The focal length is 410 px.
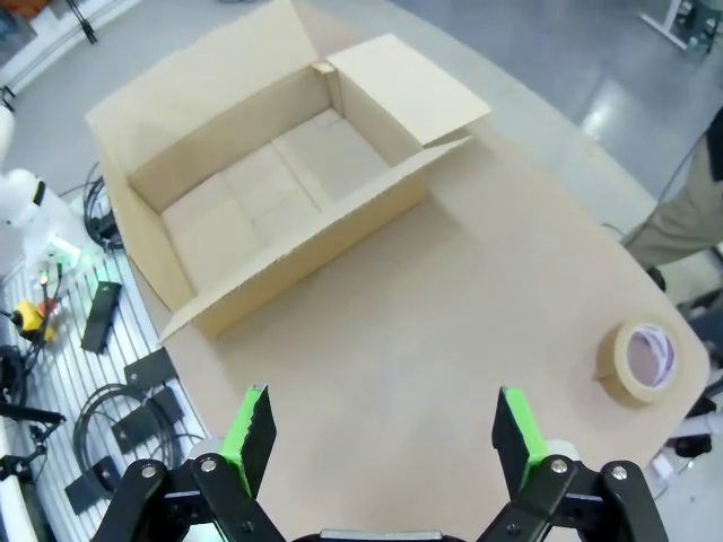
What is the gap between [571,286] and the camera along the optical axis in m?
0.49

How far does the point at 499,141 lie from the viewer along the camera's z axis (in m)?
0.59

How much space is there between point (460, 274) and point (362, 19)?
7.441 feet

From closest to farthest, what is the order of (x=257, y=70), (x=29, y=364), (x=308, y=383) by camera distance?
(x=308, y=383)
(x=257, y=70)
(x=29, y=364)

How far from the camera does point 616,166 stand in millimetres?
1568

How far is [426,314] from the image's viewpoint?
1.650 feet

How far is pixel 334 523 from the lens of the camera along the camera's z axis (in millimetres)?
417

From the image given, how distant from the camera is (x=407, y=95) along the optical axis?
1.677 ft

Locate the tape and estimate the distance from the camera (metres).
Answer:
(641, 361), 0.433 metres

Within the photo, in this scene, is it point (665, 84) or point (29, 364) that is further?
point (665, 84)

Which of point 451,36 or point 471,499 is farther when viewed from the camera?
point 451,36

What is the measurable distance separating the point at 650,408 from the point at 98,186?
1.15 meters

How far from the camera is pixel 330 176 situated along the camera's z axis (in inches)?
23.57

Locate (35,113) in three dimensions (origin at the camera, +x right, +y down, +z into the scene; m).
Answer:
(-2.684, -1.384, 2.380)

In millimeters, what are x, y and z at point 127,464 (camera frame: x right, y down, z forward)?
(-422, 329, 601)

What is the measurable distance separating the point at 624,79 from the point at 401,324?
2291mm

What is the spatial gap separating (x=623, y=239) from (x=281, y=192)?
1292mm

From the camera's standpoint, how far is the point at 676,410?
40.8 cm
